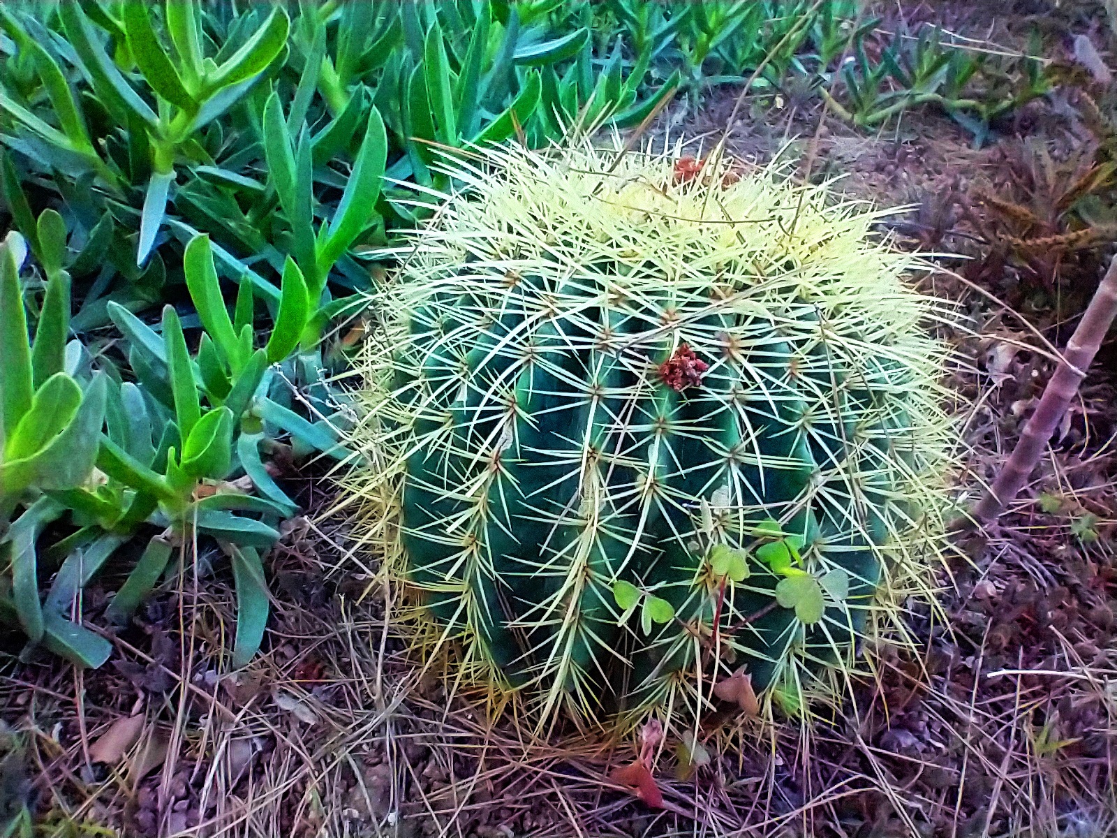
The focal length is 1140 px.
Operator: Please give distance of the spot at 1042,223 from the fleshy green leaf at 357,193.
Robot: 0.383 m
Operator: is the camera less than 0.3 m away from the fleshy green leaf at 357,193
Answer yes or no.
Robot: no
Operator: Find the real distance, not the image one, between the spot at 267,230 and the spot at 490,494.
Robot: 0.277 m
Operator: How much farther from the viewer is the spot at 1042,223 than the spot at 639,349?
Robot: 0.249 m
Operator: How far from the camera would you say the spot at 267,230 is?
Robot: 0.614 m
Operator: From where this photo was taken, how far away is the spot at 490,494?
Robot: 0.408 m
